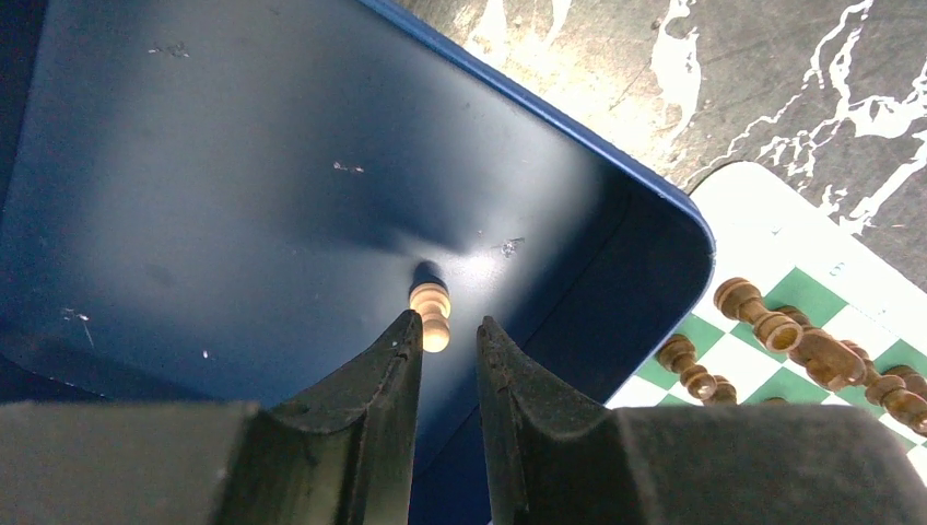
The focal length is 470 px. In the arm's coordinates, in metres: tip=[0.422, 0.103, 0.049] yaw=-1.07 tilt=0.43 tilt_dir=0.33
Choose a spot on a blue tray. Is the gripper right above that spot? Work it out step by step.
Blue tray: at (268, 153)
Where the gripper would land: (444, 293)
Error right in the picture ≈ -0.056 m
Error up in the picture ≈ 0.048 m
Picture right, in the arm's axes = (cos(yaw), sin(yaw)) = (cos(-1.07), sin(-1.07)) = (0.480, -0.877)
Picture up, in the arm's axes = (-sin(yaw), cos(yaw)) = (0.877, 0.480)
Move = error right * picture right + error up * picture up = -0.056 * (0.480, -0.877) + 0.048 * (0.877, 0.480) = (0.015, 0.072) m
Target = tip + move = (0.422, 0.103) + (0.015, 0.072) = (0.437, 0.175) m
Length of the move = sqrt(0.015^2 + 0.072^2) = 0.074 m
Lined up (within 0.02 m)? 0.074 >= 0.02, so no
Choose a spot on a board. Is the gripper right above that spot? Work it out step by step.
Board: at (816, 272)
Where the gripper would land: (444, 293)
Error right in the picture ≈ 0.151 m
Error up in the picture ≈ -0.003 m
Picture right, in the arm's axes = (cos(yaw), sin(yaw)) = (cos(-1.07), sin(-1.07)) = (0.480, -0.877)
Picture up, in the arm's axes = (-sin(yaw), cos(yaw)) = (0.877, 0.480)
Move = error right * picture right + error up * picture up = 0.151 * (0.480, -0.877) + (-0.003) * (0.877, 0.480) = (0.070, -0.134) m
Target = tip + move = (0.422, 0.103) + (0.070, -0.134) = (0.492, -0.031) m
Length of the move = sqrt(0.070^2 + (-0.134)^2) = 0.151 m
Lined up (within 0.02 m)? 0.151 >= 0.02, so no
